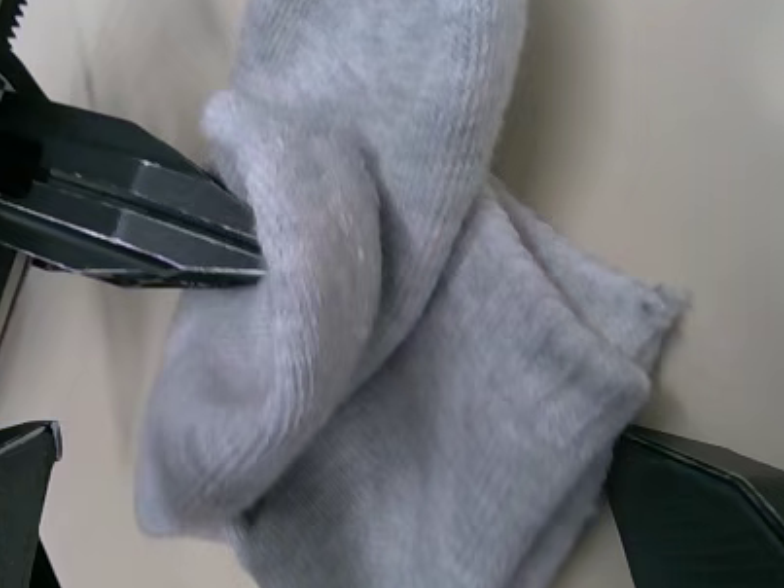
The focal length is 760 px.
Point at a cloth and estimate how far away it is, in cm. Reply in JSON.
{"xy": [390, 419], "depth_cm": 11.2}
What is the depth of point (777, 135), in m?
0.092
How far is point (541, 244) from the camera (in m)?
0.103
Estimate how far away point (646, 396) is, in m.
0.093
